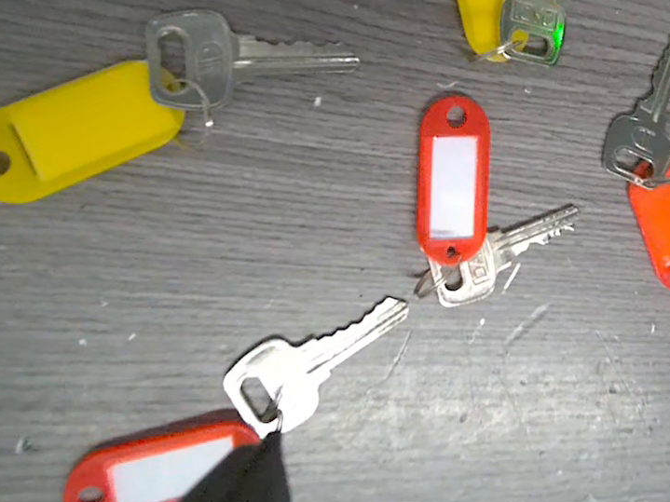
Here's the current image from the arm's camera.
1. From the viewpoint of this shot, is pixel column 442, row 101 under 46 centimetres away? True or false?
True.
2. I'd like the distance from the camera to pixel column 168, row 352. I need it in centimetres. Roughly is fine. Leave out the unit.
20
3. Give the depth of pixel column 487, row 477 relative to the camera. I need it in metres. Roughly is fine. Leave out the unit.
0.22
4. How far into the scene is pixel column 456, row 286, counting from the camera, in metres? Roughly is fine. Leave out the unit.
0.20
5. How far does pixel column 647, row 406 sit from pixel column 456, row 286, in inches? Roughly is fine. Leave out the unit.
3
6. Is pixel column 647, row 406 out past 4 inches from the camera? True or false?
True.
